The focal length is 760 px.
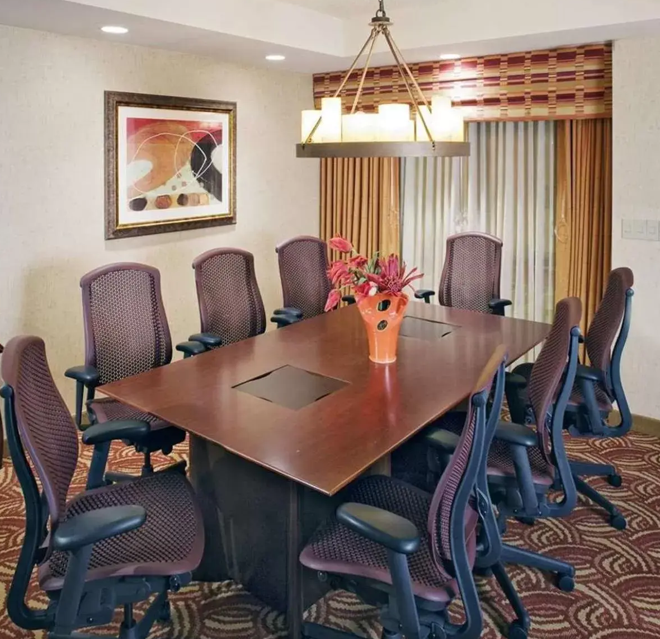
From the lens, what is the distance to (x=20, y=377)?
1.94 meters

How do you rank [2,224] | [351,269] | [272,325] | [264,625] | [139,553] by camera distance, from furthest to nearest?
[272,325], [2,224], [351,269], [264,625], [139,553]

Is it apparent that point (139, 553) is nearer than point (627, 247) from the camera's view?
Yes

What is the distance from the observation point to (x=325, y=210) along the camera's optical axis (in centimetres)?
609

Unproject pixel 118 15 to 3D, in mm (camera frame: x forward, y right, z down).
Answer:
(3614, -1003, -1436)

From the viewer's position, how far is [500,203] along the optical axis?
5277 millimetres

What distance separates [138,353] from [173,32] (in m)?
1.75

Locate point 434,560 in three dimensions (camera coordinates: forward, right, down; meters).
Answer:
(1.99, 0.28, 0.63)

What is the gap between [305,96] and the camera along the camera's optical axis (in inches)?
231

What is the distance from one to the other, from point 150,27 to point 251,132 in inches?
61.2

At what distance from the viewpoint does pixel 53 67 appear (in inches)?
162

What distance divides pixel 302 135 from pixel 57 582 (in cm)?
230

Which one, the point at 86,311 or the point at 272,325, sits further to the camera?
the point at 272,325

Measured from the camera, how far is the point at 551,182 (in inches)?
197

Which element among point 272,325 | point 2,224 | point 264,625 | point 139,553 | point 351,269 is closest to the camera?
point 139,553

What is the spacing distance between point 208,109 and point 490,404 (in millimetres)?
3445

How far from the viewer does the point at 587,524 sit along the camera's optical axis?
3.42 metres

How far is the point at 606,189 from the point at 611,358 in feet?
5.39

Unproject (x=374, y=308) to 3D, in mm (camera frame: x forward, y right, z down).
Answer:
(3245, 189, -46)

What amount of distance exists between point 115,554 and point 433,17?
3.72 metres

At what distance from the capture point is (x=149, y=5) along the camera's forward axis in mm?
3671

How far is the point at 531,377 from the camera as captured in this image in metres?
2.80

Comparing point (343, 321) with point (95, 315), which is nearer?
point (95, 315)
